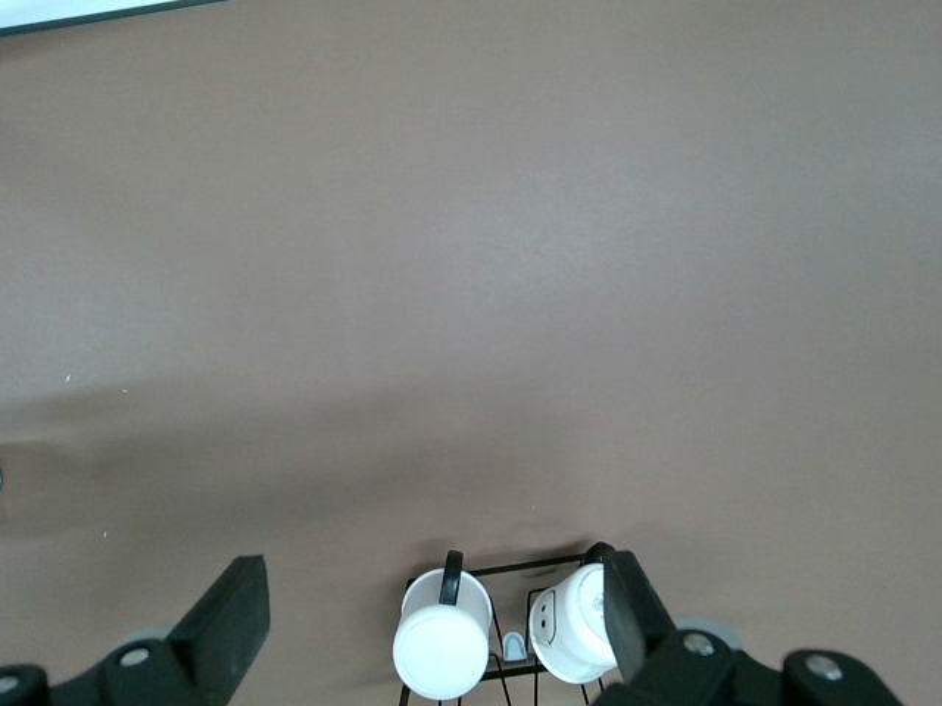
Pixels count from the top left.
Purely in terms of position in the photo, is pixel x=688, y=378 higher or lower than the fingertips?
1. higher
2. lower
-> 1
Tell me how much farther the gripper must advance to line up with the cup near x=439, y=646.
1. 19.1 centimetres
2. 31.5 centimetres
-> 2
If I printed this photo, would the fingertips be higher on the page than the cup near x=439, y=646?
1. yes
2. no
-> 1
